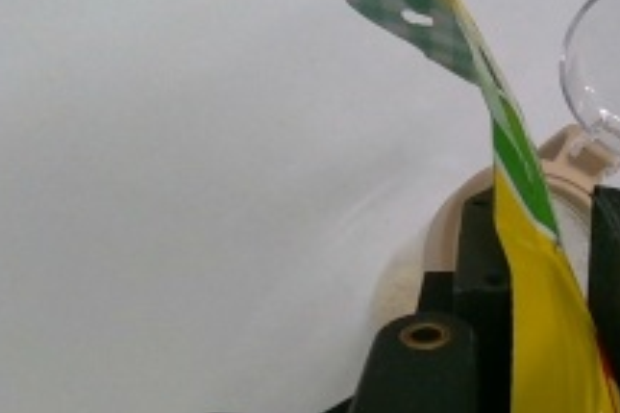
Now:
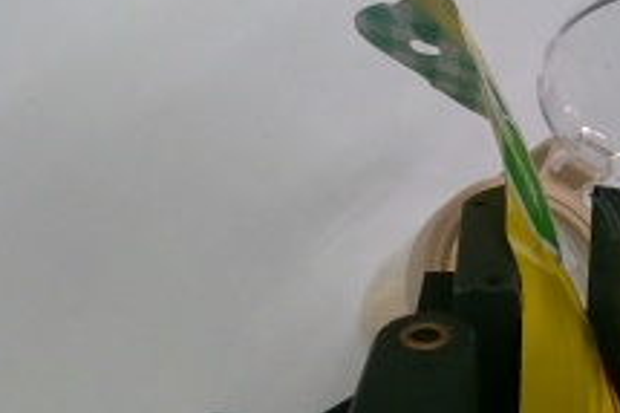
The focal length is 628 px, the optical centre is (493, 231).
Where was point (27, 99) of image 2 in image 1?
[46, 78]
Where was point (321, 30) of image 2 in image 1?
[338, 23]
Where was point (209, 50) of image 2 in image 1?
[227, 38]
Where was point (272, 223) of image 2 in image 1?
[285, 210]
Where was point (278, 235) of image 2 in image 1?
[290, 221]
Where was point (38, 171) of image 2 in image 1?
[54, 149]
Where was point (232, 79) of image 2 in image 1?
[249, 67]
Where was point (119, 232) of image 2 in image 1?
[132, 212]
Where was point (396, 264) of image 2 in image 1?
[409, 254]
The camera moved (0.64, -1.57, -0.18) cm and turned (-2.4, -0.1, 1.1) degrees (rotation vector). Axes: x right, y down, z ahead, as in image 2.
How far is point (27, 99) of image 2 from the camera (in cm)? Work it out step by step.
Same point in image 1: (46, 78)
Lens distortion: small
With the camera's turn undone = (46, 78) rotated by (2.4, 0.1, -1.1) degrees = (40, 59)
Shift in y = 59 - 99 = -40 px
Pixels from centre = 59 - 231 = -172 px
Depth = (focal length * move down - pixels from centre * move ahead) / shift = (628 * (-1.57) - (-172) * (-0.18)) / (-40) = (-985.96 - 30.96) / (-40) = -1016.92 / (-40) = 25.4 cm
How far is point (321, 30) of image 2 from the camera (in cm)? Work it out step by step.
Same point in image 1: (338, 23)
Lens distortion: small
With the camera's turn undone = (338, 23) rotated by (2.4, 0.1, -1.1) degrees = (333, -3)
Shift in y = -3 - 30 = -33 px
Pixels from centre = -3 - 231 = -234 px
Depth = (focal length * move down - pixels from centre * move ahead) / shift = (628 * (-1.57) - (-234) * (-0.18)) / (-33) = (-985.96 - 42.12) / (-33) = -1028.08 / (-33) = 31.2 cm
